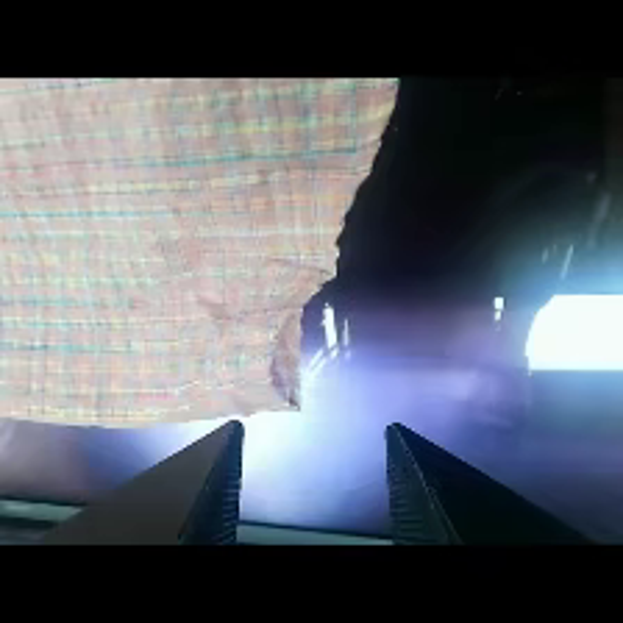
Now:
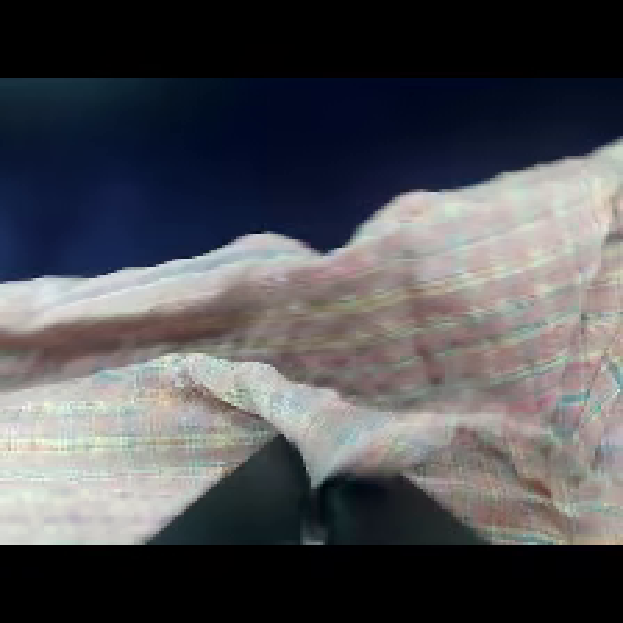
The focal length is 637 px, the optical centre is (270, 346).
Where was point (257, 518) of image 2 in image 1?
on the gripper
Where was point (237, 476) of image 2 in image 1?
on the gripper
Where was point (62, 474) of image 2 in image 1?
out of view
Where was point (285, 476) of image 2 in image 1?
on the gripper
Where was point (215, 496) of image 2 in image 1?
on the gripper
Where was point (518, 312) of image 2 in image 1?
out of view
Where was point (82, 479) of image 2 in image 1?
out of view
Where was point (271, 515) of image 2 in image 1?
on the gripper
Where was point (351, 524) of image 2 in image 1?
on the gripper
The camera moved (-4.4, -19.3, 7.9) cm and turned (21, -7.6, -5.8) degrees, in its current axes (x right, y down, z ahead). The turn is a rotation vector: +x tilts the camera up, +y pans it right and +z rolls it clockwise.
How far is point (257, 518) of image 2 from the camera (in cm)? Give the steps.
Match in image 1: it moves with the camera, so can't triangulate
Depth by eye ~ 11.0 cm
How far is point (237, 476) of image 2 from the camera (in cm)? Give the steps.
Match in image 1: it moves with the camera, so can't triangulate
Depth by eye ~ 12.8 cm
